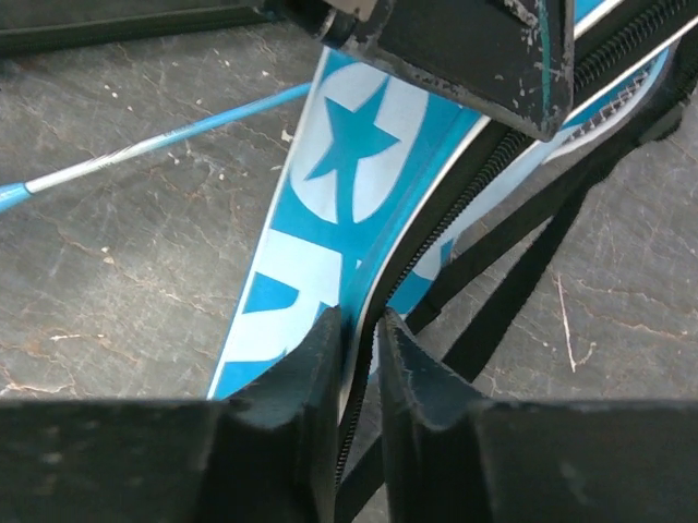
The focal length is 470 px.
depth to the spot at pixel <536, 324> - 322 mm
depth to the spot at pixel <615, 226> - 326 mm
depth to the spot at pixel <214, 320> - 314 mm
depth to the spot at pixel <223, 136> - 320 mm
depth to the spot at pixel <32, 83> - 317 mm
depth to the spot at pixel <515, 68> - 113 mm
